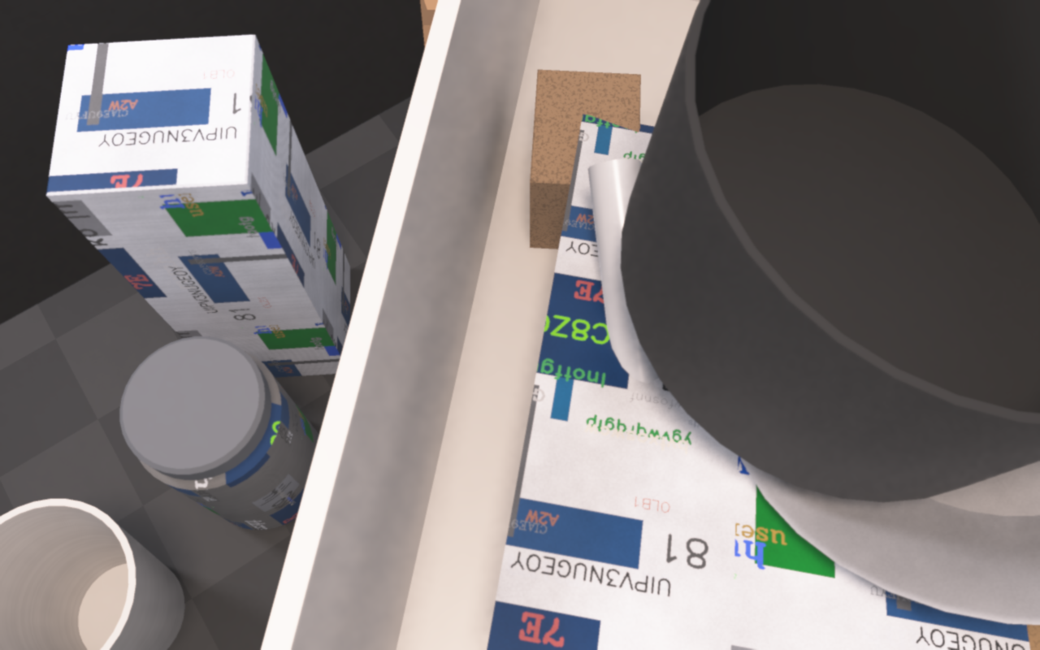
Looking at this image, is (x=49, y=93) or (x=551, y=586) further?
(x=49, y=93)

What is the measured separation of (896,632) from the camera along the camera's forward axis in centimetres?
36.3

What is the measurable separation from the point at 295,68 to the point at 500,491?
542 millimetres

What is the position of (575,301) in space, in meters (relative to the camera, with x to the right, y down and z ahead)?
(0.026, -0.011, 0.438)

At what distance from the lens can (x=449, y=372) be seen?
503 millimetres

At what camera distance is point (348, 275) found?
1.816 ft

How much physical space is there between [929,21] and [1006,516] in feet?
0.661

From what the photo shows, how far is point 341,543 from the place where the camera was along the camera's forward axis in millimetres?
316

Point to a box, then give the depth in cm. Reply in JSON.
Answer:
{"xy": [203, 196], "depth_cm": 34.8}

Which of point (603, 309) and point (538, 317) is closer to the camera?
point (603, 309)

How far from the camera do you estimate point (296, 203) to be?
42.4cm

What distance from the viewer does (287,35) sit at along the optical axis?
2.758 ft

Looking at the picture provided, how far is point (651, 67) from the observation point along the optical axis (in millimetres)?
614

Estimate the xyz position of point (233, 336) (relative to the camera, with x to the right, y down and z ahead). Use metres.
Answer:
(-0.147, 0.006, 0.476)

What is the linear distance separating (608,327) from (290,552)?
0.639 ft

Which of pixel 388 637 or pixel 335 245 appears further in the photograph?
pixel 335 245

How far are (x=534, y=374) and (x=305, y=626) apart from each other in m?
0.267

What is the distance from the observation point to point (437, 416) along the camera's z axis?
0.486 metres
